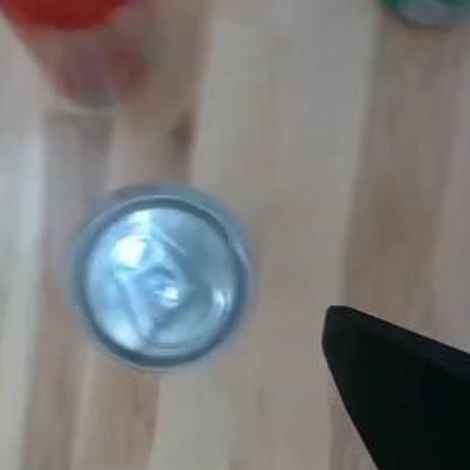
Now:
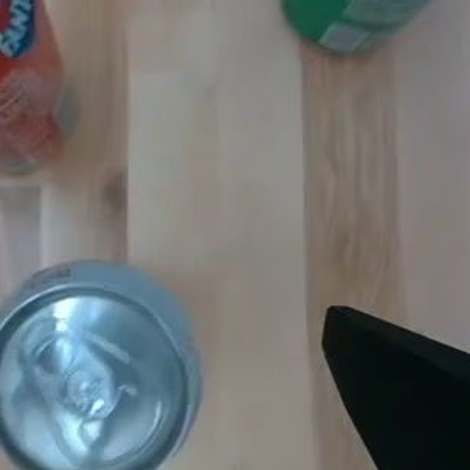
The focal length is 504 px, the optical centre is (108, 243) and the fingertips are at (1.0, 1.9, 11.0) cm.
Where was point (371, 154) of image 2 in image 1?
[431, 127]
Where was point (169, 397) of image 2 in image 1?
[228, 299]
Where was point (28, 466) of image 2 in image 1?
[103, 336]
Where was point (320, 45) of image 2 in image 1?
[400, 15]
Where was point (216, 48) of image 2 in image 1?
[299, 6]
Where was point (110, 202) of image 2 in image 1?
[177, 140]
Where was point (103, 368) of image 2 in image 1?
[178, 269]
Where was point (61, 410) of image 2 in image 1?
[135, 300]
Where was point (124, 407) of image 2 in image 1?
[190, 302]
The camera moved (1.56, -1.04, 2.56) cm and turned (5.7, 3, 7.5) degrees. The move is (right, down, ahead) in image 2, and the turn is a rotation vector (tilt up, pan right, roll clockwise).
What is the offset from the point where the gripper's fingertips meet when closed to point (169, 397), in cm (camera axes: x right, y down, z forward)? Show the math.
In image 1: (228, 299)
Lens distortion: small
With the camera's turn undone = (228, 299) rotated by (-5.7, -3, -7.5) degrees = (212, 335)
Disparity in y = 335 - 397 = -62 px
Pixels from centre = 335 - 243 = 92 px
Depth = (focal length * move down - pixels from centre * move ahead) / disparity = (504 * (-1.04) - 92 * 2.56) / (-62) = (-524.16 - 235.52) / (-62) = -759.68 / (-62) = 12.3 cm
Right of the camera = (x - centre x) * depth / focal length = (169 - 108) * 12.3 / 504 = 1.5 cm
Down from the camera = (y - centre y) * depth / focal length = (397 - 243) * 12.3 / 504 = 3.8 cm
Offset = (right, down, depth) - fingertips = (1.5, 3.8, 12.3) - (1.0, 1.9, 11.0) = (0.5, 1.9, 1.3) cm
If I closed now, would that point be between the fingertips? no
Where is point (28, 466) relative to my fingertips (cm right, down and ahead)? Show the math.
In image 1: (103, 336)
Lens distortion: small
With the camera's turn undone = (103, 336) rotated by (-5.7, -3, -7.5) degrees = (92, 391)
Disparity in y = 391 - 466 = -75 px
Pixels from centre = 391 - 243 = 148 px
Depth = (focal length * move down - pixels from centre * move ahead) / disparity = (504 * (-1.04) - 148 * 2.56) / (-75) = (-524.16 - 378.88) / (-75) = -903.04 / (-75) = 12.0 cm
Right of the camera = (x - centre x) * depth / focal length = (28 - 108) * 12.0 / 504 = -1.9 cm
Down from the camera = (y - centre y) * depth / focal length = (466 - 243) * 12.0 / 504 = 5.3 cm
Offset = (right, down, depth) - fingertips = (-1.9, 5.3, 12.0) - (1.0, 1.9, 11.0) = (-2.9, 3.4, 1.0) cm
If I closed now, would that point be between the fingertips? no
